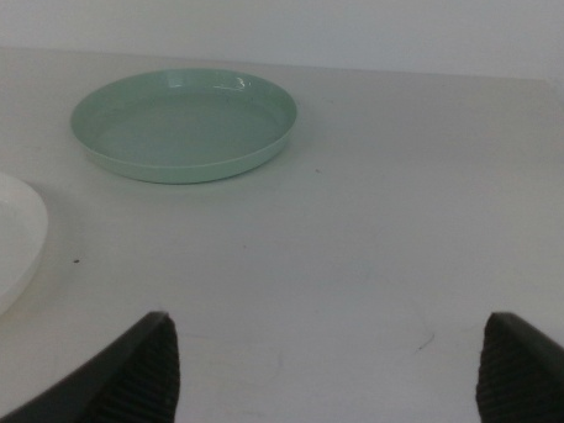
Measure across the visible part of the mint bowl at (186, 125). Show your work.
Real size ≈ 17.8 cm
Edges: (70, 126), (293, 126)
Size in the image = 293 − 70 = 223 px
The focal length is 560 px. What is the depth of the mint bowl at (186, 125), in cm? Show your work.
Depth = focal length × real size ÷ size in the image = 560 × 17.8 ÷ 223 = 44.7 cm
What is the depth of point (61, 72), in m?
0.573
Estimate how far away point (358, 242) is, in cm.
36.7
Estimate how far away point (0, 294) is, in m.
0.299
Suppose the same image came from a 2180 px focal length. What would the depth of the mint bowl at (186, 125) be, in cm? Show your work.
Depth = focal length × real size ÷ size in the image = 2180 × 17.8 ÷ 223 = 174.0 cm
